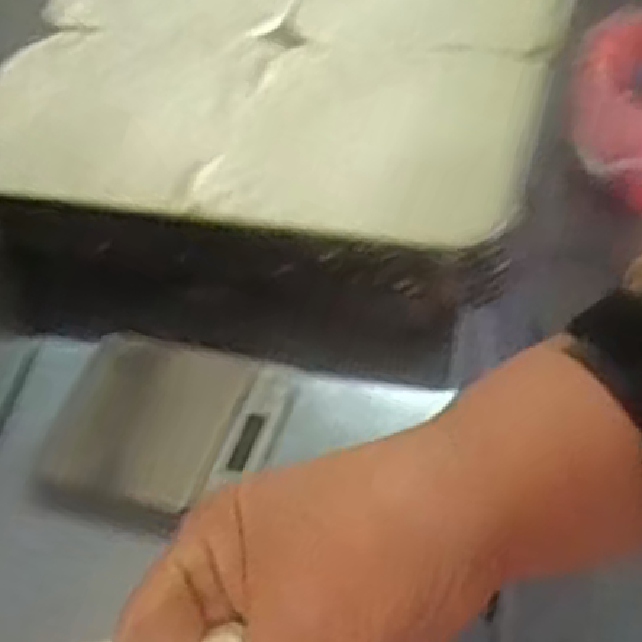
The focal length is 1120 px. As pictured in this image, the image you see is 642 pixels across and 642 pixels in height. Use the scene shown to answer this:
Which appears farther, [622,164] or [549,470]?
[622,164]

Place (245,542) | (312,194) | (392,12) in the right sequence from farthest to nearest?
(392,12) → (312,194) → (245,542)

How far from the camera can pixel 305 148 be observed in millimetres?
741

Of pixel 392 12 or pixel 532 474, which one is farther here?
pixel 392 12

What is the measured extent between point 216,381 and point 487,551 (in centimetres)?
39.1

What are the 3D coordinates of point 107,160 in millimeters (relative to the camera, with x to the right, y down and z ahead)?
(-140, -107, 761)

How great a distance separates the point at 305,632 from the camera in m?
0.289

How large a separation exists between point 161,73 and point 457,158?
0.236 metres

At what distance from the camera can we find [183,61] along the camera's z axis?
2.688ft

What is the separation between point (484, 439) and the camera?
1.029 ft

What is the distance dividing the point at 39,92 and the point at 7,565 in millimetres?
330

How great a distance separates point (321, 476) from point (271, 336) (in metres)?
0.441

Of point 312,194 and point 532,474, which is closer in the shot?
point 532,474

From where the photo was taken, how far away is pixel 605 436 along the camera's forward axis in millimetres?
309

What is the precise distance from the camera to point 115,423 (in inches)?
26.39

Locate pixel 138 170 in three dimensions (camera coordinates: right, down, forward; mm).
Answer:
(-120, -100, 757)

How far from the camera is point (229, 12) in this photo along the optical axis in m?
0.847

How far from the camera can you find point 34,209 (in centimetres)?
71.1

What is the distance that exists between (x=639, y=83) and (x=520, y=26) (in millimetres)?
996

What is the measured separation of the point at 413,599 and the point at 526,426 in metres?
0.057

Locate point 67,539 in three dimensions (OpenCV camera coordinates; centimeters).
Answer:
(-13.8, 12.0, 65.0)

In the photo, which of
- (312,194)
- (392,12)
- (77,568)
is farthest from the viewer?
(392,12)

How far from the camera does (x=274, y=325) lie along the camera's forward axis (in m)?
0.737
